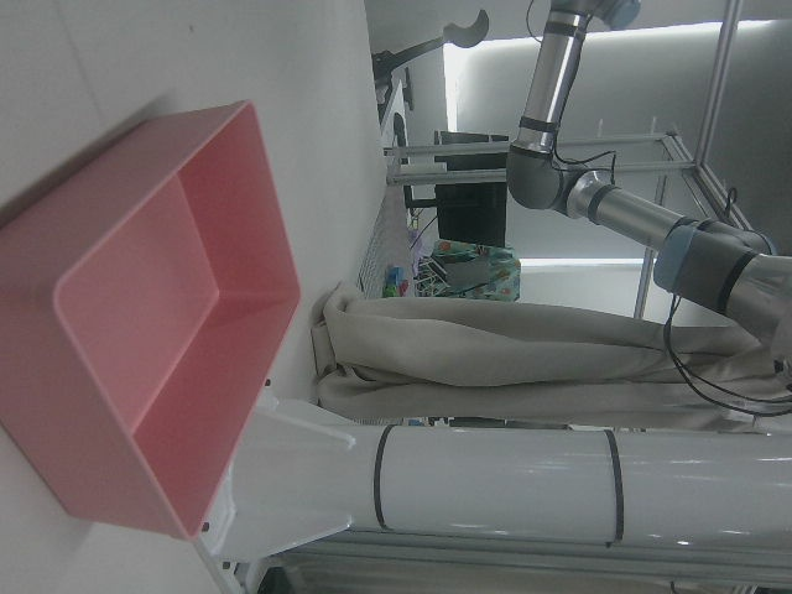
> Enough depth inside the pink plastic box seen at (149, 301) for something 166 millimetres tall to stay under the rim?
Nope
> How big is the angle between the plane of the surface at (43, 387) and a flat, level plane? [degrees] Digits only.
86
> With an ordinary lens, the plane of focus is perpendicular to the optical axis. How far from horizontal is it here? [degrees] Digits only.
80
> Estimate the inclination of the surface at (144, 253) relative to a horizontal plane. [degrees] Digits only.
1
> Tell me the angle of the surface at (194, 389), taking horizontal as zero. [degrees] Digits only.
88
